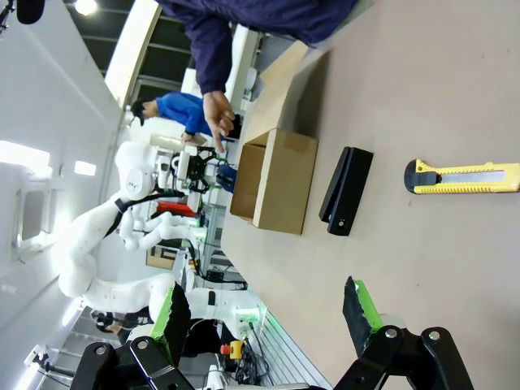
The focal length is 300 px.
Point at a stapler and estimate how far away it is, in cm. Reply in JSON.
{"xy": [348, 199], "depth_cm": 39.0}
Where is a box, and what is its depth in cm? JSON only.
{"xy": [284, 182], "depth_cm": 52.3}
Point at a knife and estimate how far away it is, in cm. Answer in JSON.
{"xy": [460, 175], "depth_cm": 23.2}
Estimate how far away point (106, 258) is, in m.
5.396
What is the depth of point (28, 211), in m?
2.369
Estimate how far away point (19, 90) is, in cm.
180.4
